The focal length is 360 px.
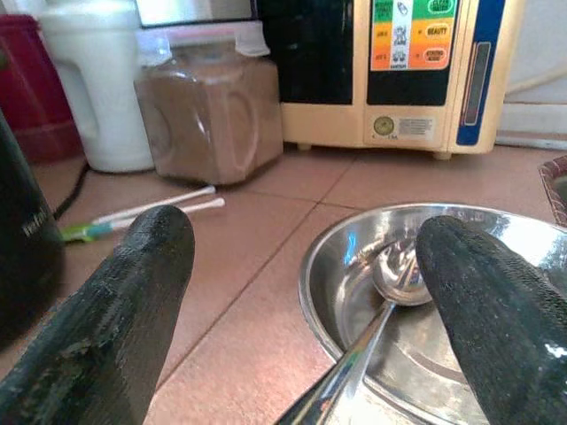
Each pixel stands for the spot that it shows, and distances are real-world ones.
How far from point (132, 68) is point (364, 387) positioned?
35.1 centimetres

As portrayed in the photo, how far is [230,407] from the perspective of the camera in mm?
156

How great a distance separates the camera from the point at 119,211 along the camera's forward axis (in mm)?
327

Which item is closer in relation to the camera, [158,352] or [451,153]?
[158,352]

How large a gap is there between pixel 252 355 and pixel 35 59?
1.473 ft

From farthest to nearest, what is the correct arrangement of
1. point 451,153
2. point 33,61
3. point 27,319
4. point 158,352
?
point 33,61, point 451,153, point 27,319, point 158,352

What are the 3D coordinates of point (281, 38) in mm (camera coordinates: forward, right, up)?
(358, -3, 174)

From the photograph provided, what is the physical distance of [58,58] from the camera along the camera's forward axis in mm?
360

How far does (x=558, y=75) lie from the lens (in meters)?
0.409

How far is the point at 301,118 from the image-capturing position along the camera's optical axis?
38.6 cm

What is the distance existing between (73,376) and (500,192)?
0.346 metres

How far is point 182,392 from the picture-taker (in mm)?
164

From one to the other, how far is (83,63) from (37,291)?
0.248 metres

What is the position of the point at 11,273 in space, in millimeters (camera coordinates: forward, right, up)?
(188, -144, -33)

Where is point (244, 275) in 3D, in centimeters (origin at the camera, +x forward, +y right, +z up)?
(23.6, -2.7, -4.3)

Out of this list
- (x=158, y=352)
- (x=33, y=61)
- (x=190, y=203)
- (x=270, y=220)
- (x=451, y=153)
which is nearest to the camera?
(x=158, y=352)

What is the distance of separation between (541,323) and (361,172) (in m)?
0.317

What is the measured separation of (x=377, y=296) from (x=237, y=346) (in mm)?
82

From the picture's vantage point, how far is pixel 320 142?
0.388m

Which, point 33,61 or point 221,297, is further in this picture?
point 33,61

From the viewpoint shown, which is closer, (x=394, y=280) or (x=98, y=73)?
(x=394, y=280)

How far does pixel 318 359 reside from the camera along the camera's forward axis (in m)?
0.173

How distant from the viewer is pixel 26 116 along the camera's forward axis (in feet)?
1.362
